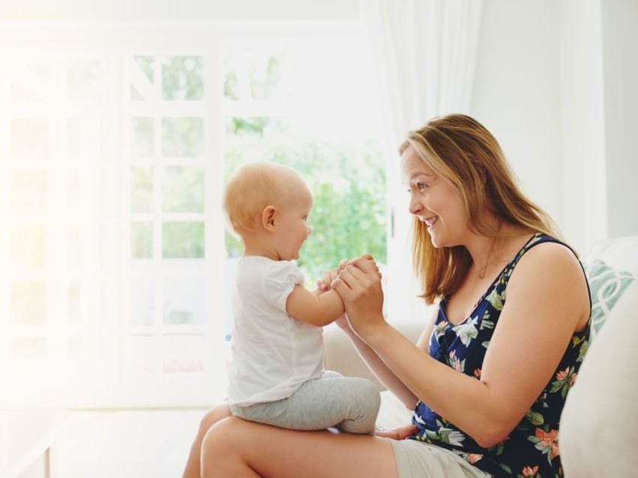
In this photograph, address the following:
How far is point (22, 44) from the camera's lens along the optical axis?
3.92m

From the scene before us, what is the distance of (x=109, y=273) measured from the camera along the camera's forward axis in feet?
12.7

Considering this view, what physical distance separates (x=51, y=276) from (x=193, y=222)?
944 mm

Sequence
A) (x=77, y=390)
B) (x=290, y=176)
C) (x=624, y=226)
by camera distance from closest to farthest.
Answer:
1. (x=290, y=176)
2. (x=624, y=226)
3. (x=77, y=390)

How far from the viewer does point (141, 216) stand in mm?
3961

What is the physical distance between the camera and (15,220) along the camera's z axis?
3927 mm

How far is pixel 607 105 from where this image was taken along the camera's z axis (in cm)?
325

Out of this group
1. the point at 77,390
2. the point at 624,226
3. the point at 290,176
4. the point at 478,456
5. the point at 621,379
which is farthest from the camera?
the point at 77,390

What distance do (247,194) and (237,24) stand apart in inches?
108

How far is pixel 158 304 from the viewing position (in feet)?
12.9

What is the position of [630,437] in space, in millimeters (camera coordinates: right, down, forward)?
(328, 209, 654)

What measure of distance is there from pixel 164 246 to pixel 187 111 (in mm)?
878

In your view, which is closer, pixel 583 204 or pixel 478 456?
pixel 478 456

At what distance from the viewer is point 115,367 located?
3.88 meters

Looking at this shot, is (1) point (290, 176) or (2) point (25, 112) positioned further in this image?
(2) point (25, 112)

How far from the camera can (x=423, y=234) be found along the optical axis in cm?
163

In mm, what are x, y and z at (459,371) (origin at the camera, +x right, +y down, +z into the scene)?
(287, 271, 1270)

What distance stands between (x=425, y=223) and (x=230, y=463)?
0.77m

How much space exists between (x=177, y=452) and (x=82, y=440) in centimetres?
58

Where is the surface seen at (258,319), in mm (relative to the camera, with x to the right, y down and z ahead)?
(-129, 172, 1321)

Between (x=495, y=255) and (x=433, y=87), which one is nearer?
(x=495, y=255)

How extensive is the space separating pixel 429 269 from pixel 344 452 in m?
0.59

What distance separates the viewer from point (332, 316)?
1.29 metres
